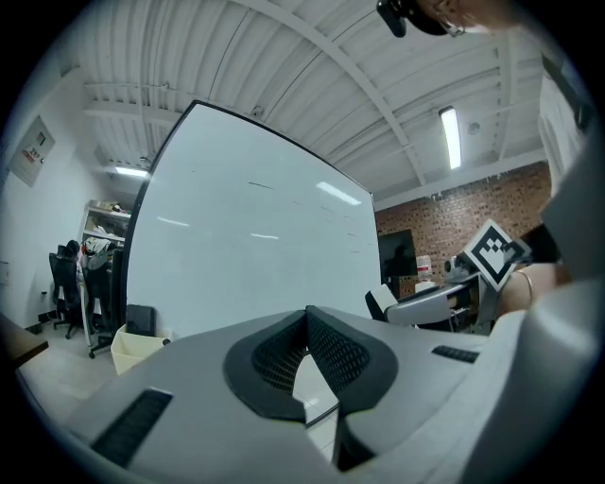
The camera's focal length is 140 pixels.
depth from camera for the dark screen @ (396,255)
(A) 463 centimetres
(B) 193 centimetres
(C) 299 centimetres
(D) 716 centimetres
-> B
Not the pixel distance, the real one: how far is the dark screen @ (396,255) from point (297,319)?
(A) 92 centimetres
(B) 146 centimetres
(C) 370 centimetres
(D) 233 centimetres
-> D
I'm wondering how far point (261,307) is from point (404,181).
(A) 319 centimetres
(B) 58 centimetres
(C) 181 centimetres
(D) 103 centimetres
-> A
